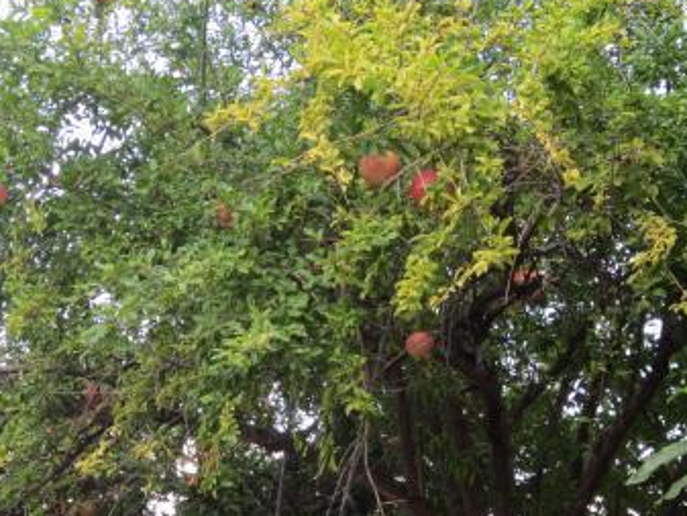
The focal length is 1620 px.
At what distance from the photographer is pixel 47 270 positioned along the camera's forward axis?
6661 millimetres

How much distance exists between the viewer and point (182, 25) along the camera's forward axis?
7055 millimetres

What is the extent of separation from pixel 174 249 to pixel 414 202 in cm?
125

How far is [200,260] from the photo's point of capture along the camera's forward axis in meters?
5.91

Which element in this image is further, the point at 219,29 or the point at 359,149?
the point at 219,29

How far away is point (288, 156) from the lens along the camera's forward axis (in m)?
6.13

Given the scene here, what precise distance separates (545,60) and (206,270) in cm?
139

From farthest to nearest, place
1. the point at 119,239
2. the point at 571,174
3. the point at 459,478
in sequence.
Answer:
1. the point at 459,478
2. the point at 119,239
3. the point at 571,174

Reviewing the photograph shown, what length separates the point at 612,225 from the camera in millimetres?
6453

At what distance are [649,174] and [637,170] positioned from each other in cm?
17

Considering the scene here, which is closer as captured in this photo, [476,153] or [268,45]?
[476,153]

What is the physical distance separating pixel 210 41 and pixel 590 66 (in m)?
2.06

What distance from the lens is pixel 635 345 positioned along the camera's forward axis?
7833 millimetres

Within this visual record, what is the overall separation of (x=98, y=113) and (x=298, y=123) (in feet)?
3.28

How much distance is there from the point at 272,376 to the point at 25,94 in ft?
4.99

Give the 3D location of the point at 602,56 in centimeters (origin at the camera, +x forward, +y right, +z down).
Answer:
(632, 100, -78)

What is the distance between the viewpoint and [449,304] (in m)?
6.54

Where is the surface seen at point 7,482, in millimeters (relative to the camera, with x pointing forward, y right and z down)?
(6902, -1441, 961)

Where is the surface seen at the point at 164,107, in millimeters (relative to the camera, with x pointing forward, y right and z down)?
(6579, -729, -613)

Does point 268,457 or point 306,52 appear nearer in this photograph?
point 306,52

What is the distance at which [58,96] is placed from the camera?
6.45 m

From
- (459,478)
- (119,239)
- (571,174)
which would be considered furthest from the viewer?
(459,478)

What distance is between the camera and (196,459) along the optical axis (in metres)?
6.85
